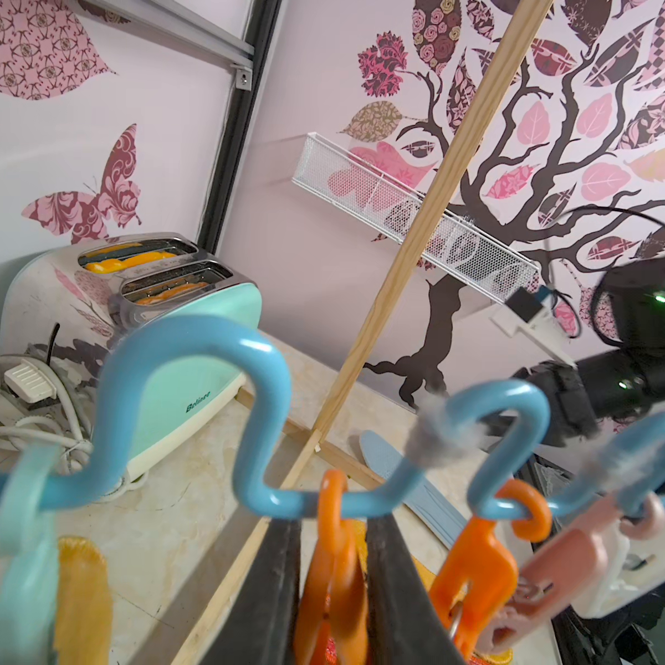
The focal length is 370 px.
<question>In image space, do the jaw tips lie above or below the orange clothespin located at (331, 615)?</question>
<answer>above</answer>
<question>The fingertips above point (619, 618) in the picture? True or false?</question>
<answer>true</answer>
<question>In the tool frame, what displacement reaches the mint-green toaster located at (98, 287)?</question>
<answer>left: 225 millimetres, down: 52 millimetres, forward: 278 millimetres</answer>
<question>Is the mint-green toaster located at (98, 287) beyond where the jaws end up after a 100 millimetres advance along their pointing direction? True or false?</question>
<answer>true</answer>
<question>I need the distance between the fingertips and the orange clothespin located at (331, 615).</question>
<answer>approx. 21 millimetres</answer>
